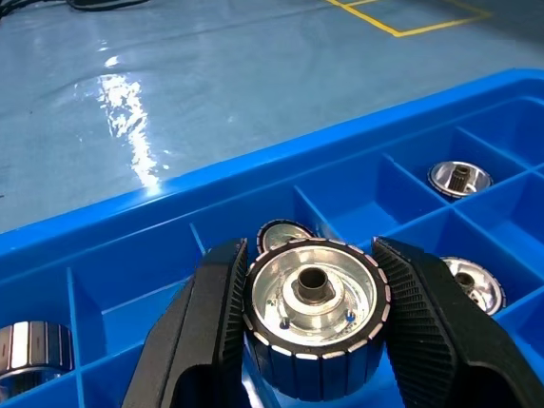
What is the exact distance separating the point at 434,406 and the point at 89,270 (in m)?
0.14

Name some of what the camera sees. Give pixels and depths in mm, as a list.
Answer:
- roller (315,316): 79 mm

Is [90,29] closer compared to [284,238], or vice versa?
[284,238]

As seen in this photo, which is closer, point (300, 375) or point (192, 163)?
point (300, 375)

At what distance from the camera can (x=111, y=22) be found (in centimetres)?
60.3

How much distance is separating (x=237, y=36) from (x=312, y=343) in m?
0.54

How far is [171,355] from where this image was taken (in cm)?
6.1

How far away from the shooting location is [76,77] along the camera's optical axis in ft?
1.48

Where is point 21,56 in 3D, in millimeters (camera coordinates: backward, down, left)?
(-510, -204, 346)

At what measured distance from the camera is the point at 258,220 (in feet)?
0.60

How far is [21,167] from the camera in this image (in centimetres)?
31.3

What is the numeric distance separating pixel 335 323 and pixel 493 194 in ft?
0.49

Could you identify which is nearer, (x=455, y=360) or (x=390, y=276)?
(x=455, y=360)

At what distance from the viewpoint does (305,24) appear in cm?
56.1

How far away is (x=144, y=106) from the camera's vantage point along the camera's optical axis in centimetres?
38.8

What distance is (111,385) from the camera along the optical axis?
135 millimetres

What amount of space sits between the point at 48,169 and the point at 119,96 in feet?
0.44

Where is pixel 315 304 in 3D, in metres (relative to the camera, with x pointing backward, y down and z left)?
(-0.081, 0.022, -0.009)
